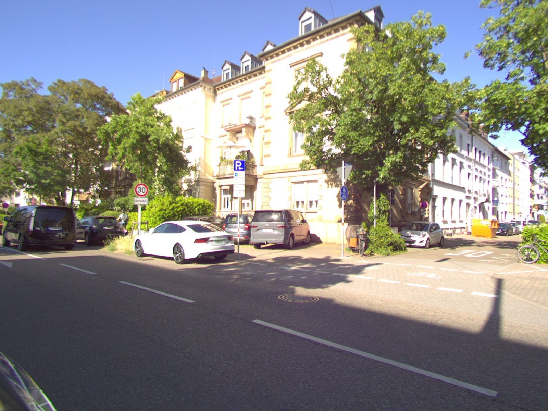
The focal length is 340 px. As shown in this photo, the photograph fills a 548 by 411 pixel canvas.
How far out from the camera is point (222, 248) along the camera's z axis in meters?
11.6

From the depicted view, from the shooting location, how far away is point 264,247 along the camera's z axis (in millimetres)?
16477

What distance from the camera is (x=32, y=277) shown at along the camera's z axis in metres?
8.69

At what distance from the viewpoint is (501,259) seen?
15095 mm

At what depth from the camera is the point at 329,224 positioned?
20602 mm

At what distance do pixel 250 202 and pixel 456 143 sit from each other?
15.8m

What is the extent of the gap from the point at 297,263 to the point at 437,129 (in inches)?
357

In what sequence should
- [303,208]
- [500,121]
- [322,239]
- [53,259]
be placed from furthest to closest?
[303,208] > [322,239] > [500,121] > [53,259]

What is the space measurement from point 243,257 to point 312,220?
28.0ft

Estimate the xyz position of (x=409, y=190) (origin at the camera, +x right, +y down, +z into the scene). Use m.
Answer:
(10.41, -1.08, 25.88)

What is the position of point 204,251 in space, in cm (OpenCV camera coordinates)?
(-222, 142, 1108)

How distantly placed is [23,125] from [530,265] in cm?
3566

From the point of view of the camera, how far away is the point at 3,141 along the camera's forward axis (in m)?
30.6

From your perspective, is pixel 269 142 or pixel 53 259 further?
pixel 269 142

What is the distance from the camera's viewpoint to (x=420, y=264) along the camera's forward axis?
480 inches

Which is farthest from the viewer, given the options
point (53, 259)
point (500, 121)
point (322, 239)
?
point (322, 239)

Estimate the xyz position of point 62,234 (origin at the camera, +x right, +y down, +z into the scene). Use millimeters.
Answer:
(-8881, 1188, 14788)

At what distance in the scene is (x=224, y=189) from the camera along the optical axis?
30246mm

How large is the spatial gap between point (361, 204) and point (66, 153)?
26.7 m

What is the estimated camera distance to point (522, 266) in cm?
1208

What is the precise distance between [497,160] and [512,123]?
140 feet

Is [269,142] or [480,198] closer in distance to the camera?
[269,142]

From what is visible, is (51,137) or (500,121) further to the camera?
(51,137)
